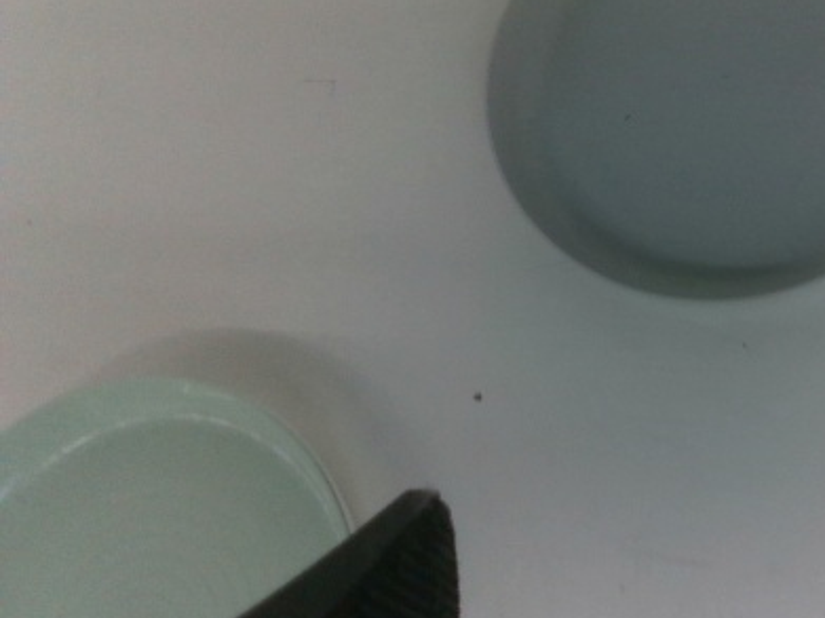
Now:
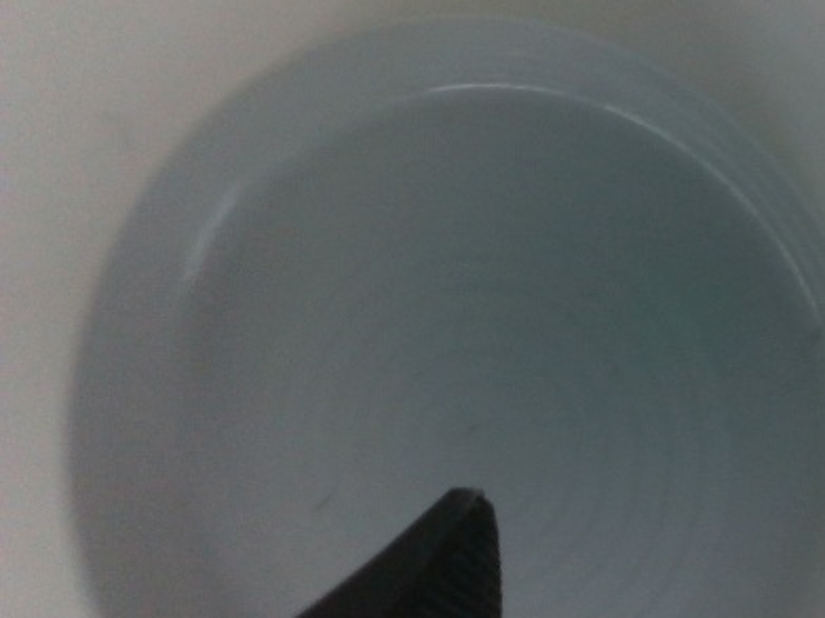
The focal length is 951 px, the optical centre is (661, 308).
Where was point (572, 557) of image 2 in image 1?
[772, 158]
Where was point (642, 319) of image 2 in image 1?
out of view
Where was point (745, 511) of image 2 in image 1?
out of view
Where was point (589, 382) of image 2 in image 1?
[794, 68]
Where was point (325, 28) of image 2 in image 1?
out of view
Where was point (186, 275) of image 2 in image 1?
out of view
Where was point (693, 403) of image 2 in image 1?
out of view
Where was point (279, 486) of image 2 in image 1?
[595, 119]
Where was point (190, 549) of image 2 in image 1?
[536, 146]
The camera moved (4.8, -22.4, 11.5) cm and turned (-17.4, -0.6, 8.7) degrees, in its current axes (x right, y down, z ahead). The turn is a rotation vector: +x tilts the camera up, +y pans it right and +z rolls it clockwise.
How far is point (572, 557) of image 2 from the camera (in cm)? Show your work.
In image 1: (772, 158)
Lens distortion: small
With the camera's turn undone = (772, 158) rotated by (17.4, 0.6, -8.7) degrees = (744, -181)
Shift in y = -181 − 557 = -738 px
Pixels from centre = -181 − 308 = -489 px
Depth = (focal length × move down − pixels from centre × move ahead) ÷ shift = (951 × (-22.4) − (-489) × 11.5) ÷ (-738) = (-21302.4 − (-5623.5)) ÷ (-738) = -15678.9 ÷ (-738) = 21.2 cm
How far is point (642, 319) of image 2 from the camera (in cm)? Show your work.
In image 1: out of view, so can't triangulate
Estimated depth ≈ 20.7 cm
